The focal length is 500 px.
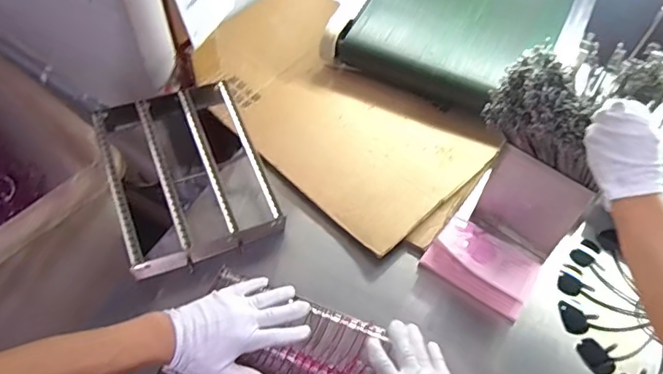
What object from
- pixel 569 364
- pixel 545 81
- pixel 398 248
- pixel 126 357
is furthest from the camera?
pixel 398 248

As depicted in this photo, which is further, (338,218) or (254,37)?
(254,37)

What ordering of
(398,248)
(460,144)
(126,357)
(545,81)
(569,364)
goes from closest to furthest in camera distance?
(126,357) < (545,81) < (569,364) < (398,248) < (460,144)

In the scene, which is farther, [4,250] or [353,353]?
[4,250]

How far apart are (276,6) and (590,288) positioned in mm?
905

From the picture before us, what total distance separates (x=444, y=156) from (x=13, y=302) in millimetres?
828

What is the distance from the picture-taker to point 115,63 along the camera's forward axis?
1.022 m

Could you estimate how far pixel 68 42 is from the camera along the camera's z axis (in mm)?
1000

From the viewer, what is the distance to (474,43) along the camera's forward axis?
98.9 cm

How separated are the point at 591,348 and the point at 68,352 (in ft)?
2.522

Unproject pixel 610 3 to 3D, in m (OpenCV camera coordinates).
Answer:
(0.594, -0.390, 1.029)

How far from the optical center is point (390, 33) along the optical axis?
1021 mm

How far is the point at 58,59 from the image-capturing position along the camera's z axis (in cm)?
102.4

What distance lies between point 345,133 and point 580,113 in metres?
0.479

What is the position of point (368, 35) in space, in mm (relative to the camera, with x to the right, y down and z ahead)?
(78, -313, 1016)

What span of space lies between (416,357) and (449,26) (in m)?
0.695

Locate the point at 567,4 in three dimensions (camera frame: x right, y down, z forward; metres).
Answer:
(0.503, -0.389, 1.033)

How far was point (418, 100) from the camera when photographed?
101.5 centimetres

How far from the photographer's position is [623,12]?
101.8 centimetres

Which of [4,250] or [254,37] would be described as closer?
[4,250]

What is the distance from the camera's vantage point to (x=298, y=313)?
65.1 centimetres

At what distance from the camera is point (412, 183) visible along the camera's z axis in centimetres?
90.7

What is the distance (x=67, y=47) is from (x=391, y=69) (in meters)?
0.661
